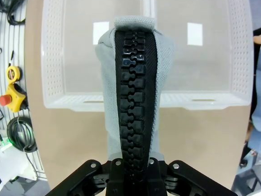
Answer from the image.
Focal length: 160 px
Prompt: How far into the scene is the pouch at (x=135, y=99), counting from the camera? A rough figure will do. Reply in plain English.
Response: I'd say 0.09 m.

Prompt: Kindly provide the distance between the surface at (x=94, y=138) and the pouch at (x=135, y=99). A rough figure will do. Reply in plain English.
Response: Roughly 0.33 m.

Prompt: what is distance of the surface at (x=70, y=39) to the camera
A rough figure will do. Reply in plain English.
Response: Around 0.35 m.

Prompt: What's the distance from my viewpoint to the surface at (x=35, y=149)? A rough figure will do. Reply in plain English.
Response: The depth is 0.54 m.

